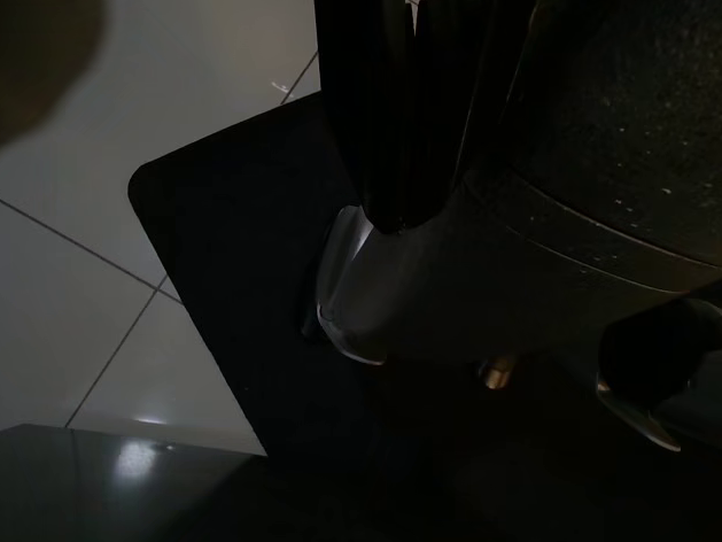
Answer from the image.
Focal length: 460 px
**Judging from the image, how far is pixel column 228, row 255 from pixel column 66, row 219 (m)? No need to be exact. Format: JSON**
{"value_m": 0.20}

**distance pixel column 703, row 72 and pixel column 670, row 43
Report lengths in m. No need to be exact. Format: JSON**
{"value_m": 0.01}

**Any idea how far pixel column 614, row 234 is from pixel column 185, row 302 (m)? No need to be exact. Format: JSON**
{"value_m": 0.55}

